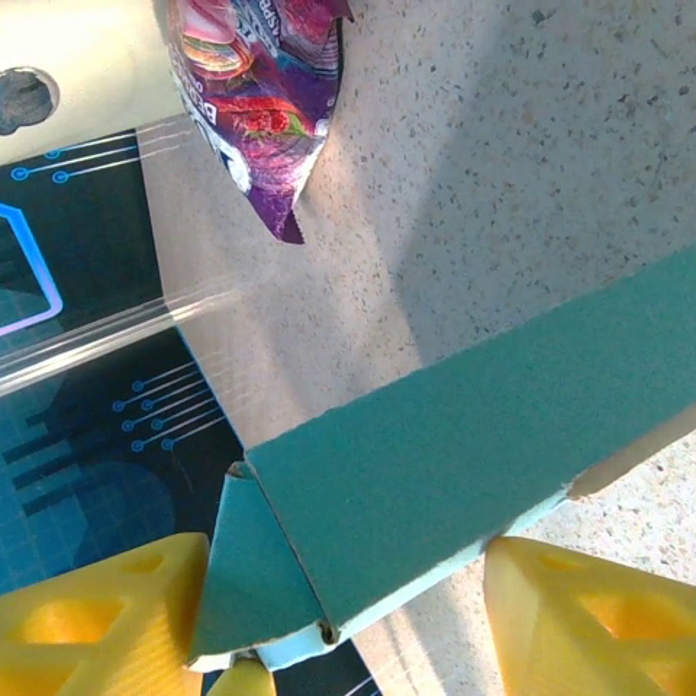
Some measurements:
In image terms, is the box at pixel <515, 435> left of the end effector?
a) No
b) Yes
a
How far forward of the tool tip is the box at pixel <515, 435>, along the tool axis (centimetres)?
0.9cm
